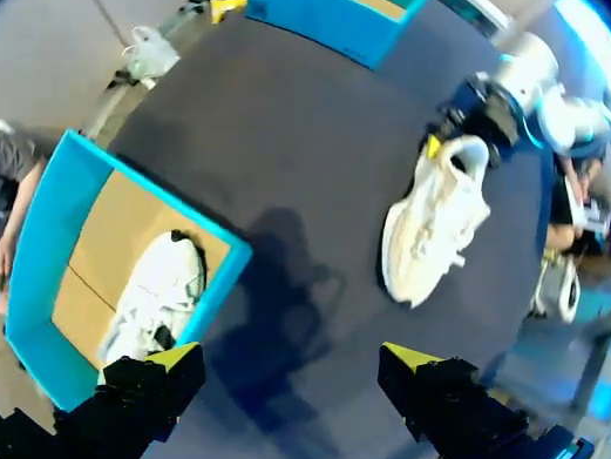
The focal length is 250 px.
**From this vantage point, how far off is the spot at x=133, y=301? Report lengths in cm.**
24 cm.

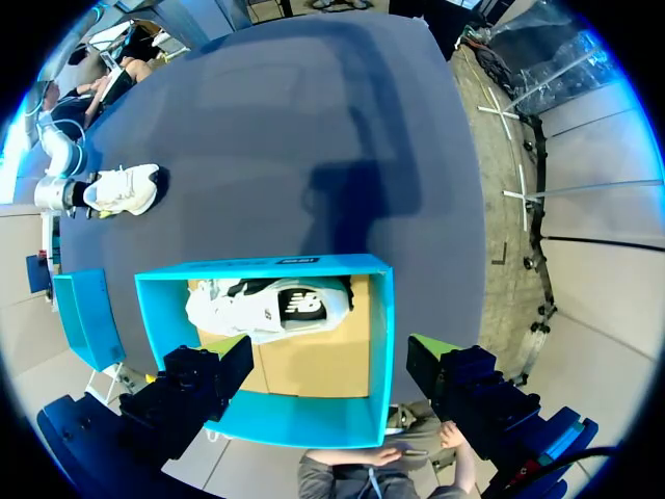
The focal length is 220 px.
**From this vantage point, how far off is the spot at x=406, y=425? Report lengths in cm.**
85 cm.

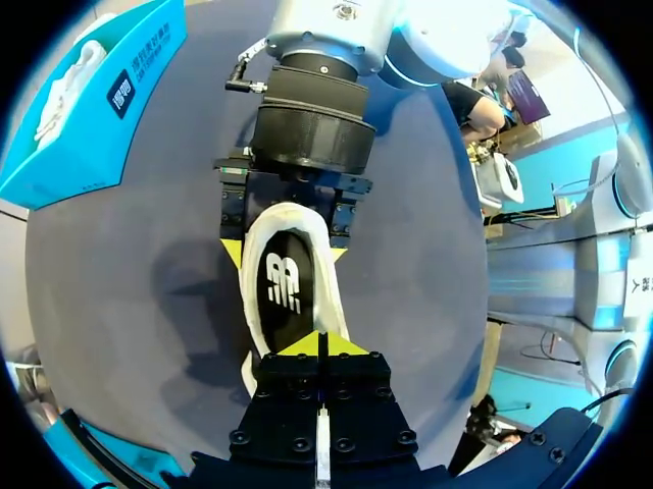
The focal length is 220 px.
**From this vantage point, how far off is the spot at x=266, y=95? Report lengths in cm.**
11 cm.

